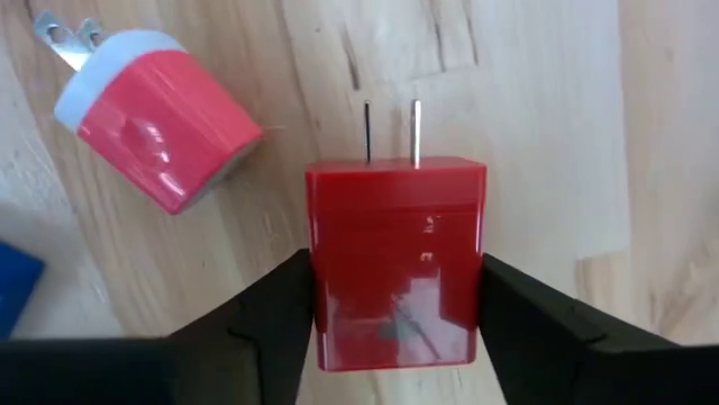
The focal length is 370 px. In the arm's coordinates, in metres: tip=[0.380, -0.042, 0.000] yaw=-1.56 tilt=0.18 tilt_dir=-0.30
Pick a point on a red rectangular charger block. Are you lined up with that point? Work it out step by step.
Red rectangular charger block: pixel (396, 253)
Going straight down, the gripper lands at: (395, 266)
Offset right in the image ≈ -0.003 m
Offset up in the image ≈ 0.010 m
Image right, in the arm's axes = (cos(yaw), sin(yaw)) = (cos(-1.56), sin(-1.56)) = (0.011, -1.000)
Image up, in the arm's axes = (-sin(yaw), cos(yaw)) = (1.000, 0.011)
Move = offset right · image right + offset up · image up = -0.003 · (0.011, -1.000) + 0.010 · (1.000, 0.011) = (0.010, 0.003) m
New position = tip + move = (0.380, -0.042) + (0.010, 0.003) = (0.390, -0.039) m
Distance to move = √(0.010² + 0.003²) = 0.010 m
Lined up (within 0.02 m)? 0.010 < 0.02, so yes
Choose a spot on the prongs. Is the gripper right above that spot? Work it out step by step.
Prongs: pixel (416, 135)
Going straight down, the gripper lands at: (395, 266)
Offset right in the image ≈ 0.007 m
Offset up in the image ≈ 0.038 m
Image right, in the arm's axes = (cos(yaw), sin(yaw)) = (cos(-1.56), sin(-1.56)) = (0.011, -1.000)
Image up, in the arm's axes = (-sin(yaw), cos(yaw)) = (1.000, 0.011)
Move = offset right · image right + offset up · image up = 0.007 · (0.011, -1.000) + 0.038 · (1.000, 0.011) = (0.038, -0.007) m
New position = tip + move = (0.380, -0.042) + (0.038, -0.007) = (0.418, -0.049) m
Distance to move = √(0.038² + (-0.007)²) = 0.039 m
Lined up (within 0.02 m)? 0.039 ≥ 0.02, so no
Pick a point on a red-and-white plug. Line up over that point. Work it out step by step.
Red-and-white plug: pixel (152, 117)
Going straight down, the gripper lands at: (395, 266)
Offset right in the image ≈ -0.058 m
Offset up in the image ≈ 0.043 m
Image right, in the arm's axes = (cos(yaw), sin(yaw)) = (cos(-1.56), sin(-1.56)) = (0.011, -1.000)
Image up, in the arm's axes = (-sin(yaw), cos(yaw)) = (1.000, 0.011)
Move = offset right · image right + offset up · image up = -0.058 · (0.011, -1.000) + 0.043 · (1.000, 0.011) = (0.042, 0.058) m
New position = tip + move = (0.380, -0.042) + (0.042, 0.058) = (0.422, 0.016) m
Distance to move = √(0.042² + 0.058²) = 0.072 m
Lined up to begin with (within 0.02 m)? 0.072 ≥ 0.02, so no
